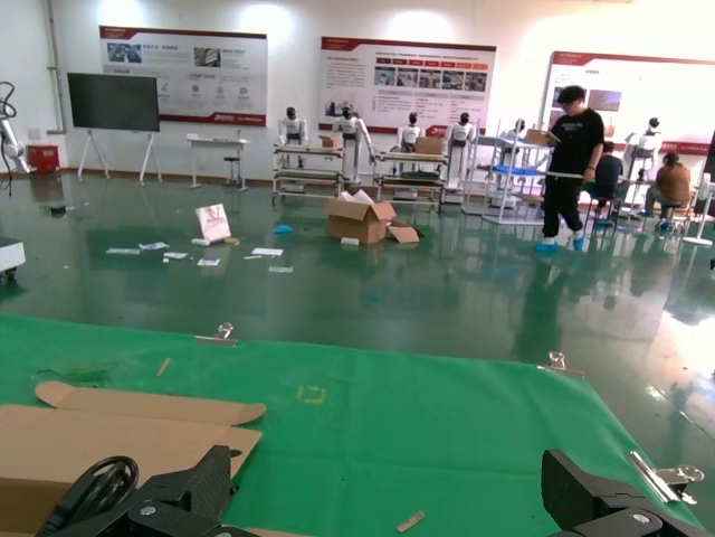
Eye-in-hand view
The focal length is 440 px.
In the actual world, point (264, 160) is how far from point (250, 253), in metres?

4.71 m

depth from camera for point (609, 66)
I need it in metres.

7.19 m

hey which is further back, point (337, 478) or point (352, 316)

Point (352, 316)

